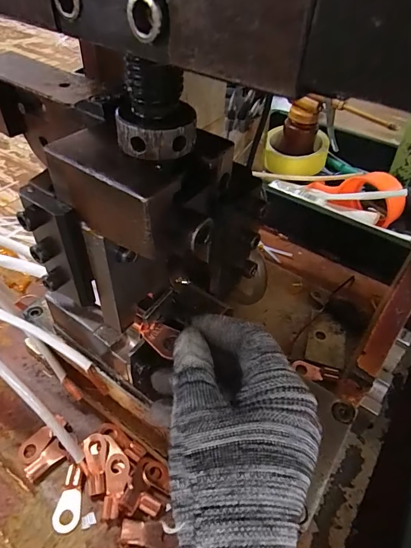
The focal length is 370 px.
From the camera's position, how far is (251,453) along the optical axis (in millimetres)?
151

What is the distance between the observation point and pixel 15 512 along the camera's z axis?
270 mm

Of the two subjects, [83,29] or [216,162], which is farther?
[216,162]

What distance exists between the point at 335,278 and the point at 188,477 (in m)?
0.354

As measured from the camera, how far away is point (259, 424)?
6.22 inches

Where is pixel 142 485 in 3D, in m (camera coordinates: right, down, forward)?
(-0.048, 0.160, 0.278)

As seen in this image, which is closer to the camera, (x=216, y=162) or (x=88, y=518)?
(x=216, y=162)

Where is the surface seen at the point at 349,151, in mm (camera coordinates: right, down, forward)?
(235, -199, 602)

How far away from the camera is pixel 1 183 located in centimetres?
55.2

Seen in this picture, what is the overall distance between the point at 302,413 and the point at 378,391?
0.167 meters

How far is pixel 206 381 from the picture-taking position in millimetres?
180

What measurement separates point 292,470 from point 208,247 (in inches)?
4.10

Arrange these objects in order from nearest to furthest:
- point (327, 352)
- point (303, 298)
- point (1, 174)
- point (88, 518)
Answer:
1. point (88, 518)
2. point (327, 352)
3. point (303, 298)
4. point (1, 174)

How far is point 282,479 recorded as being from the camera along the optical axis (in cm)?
14.9

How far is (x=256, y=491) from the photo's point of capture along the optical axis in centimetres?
14.4

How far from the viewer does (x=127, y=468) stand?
28.5 cm

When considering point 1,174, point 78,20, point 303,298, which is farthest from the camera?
point 1,174

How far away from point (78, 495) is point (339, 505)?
193 mm

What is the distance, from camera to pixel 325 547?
0.251 metres

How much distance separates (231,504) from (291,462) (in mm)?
30

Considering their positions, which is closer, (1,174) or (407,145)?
(407,145)

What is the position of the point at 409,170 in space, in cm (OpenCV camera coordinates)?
(27.4, -13.9, 49.7)

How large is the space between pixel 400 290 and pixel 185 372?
0.544 ft
